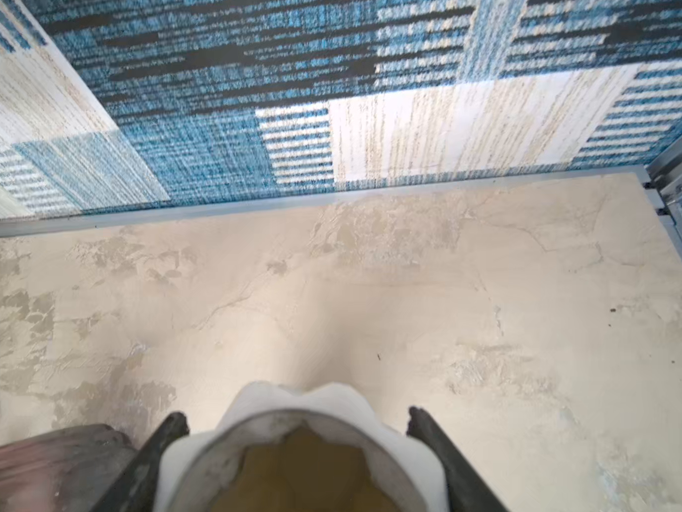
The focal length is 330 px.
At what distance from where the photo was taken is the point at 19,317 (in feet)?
1.13

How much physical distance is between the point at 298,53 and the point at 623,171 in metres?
0.36

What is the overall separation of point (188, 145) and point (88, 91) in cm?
9.5

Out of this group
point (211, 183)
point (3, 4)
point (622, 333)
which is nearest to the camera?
point (3, 4)

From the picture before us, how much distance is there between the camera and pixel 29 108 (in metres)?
0.28

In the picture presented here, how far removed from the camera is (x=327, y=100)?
299 mm

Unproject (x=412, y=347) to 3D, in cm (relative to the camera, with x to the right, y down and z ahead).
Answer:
(6.2, 7.7, 32.2)

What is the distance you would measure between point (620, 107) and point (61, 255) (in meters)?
0.61

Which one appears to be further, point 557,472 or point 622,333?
point 622,333

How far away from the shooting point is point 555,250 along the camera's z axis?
356mm

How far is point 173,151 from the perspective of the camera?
1.101 ft

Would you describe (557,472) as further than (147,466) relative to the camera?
Yes

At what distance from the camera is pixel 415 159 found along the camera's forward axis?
36.2cm

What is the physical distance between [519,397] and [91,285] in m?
0.45

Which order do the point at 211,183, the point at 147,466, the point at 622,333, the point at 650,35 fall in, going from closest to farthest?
the point at 147,466
the point at 650,35
the point at 622,333
the point at 211,183

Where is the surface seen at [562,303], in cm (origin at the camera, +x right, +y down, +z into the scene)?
(19.7, 3.9, 33.5)

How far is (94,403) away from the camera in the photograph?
1.004 ft

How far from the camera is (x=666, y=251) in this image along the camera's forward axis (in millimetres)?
353

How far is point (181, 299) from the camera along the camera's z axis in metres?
0.35

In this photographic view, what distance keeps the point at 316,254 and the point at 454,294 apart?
5.52 inches

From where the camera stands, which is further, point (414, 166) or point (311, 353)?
point (414, 166)

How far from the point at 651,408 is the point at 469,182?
23.1cm

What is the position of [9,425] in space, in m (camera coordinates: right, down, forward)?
(-0.334, 0.159, 0.299)
